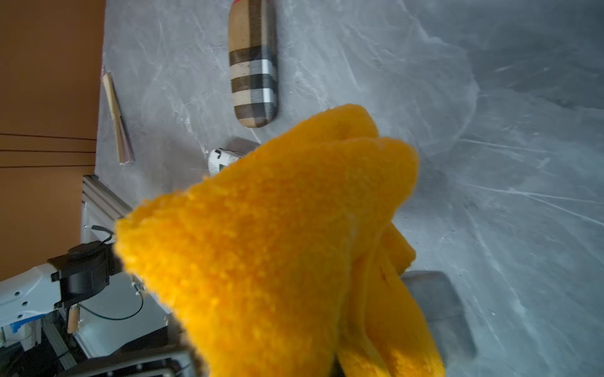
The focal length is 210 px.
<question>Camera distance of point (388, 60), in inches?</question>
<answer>9.2 inches.</answer>
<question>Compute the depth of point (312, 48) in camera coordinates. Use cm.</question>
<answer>27.3 centimeters.</answer>
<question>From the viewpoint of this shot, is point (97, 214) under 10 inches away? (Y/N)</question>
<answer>N.</answer>
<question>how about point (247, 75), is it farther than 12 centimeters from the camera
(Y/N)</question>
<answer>Y.</answer>
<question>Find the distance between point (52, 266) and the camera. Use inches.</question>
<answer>14.1 inches.</answer>
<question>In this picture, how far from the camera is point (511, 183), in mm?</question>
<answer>198 millimeters.</answer>
